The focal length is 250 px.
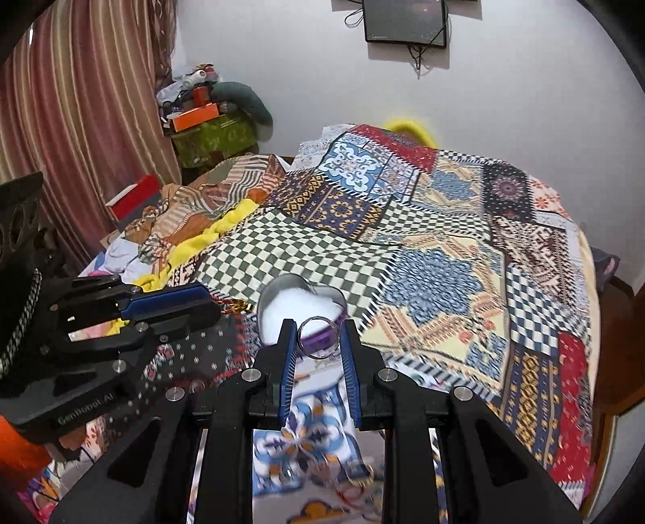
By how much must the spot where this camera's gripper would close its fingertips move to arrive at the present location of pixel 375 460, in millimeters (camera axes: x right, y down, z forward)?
(45, 108, 11)

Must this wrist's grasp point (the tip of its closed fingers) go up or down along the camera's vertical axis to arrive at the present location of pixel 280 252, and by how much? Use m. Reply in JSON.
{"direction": "up", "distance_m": 0.057}

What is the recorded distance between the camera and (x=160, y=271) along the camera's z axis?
0.614 metres

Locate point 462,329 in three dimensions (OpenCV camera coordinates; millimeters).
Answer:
(151, 64, 216)

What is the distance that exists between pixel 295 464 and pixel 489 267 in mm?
341

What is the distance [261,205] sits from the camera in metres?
0.532

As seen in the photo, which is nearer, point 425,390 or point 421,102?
point 425,390

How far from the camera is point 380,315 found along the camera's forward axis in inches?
10.73

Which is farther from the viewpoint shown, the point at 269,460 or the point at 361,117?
the point at 361,117

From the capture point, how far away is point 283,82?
123.4 centimetres

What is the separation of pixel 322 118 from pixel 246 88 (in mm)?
522

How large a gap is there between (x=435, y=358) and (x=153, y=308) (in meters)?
0.228

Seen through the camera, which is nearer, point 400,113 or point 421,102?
point 421,102

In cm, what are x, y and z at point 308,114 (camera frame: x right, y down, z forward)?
(-3.2, -93.7, 133.5)

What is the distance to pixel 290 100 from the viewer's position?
1.312m

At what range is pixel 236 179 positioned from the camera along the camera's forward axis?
0.993 m

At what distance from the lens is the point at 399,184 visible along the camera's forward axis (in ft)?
1.696

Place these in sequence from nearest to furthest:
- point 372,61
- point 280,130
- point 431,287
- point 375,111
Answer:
point 431,287 → point 372,61 → point 375,111 → point 280,130

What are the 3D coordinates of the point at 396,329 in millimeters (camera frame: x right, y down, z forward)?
(89, 68, 253)

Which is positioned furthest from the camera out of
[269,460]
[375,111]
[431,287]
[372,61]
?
[375,111]

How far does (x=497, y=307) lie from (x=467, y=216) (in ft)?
0.786

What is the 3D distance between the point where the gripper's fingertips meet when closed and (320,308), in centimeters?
14.4

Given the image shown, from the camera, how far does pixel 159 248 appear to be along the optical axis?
66.9 cm

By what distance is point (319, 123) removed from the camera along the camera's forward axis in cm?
134.8

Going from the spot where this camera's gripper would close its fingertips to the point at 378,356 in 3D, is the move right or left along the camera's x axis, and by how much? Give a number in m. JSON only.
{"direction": "right", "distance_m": 0.024}

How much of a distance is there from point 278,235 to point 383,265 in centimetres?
17.2

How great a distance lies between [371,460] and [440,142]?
1387 millimetres
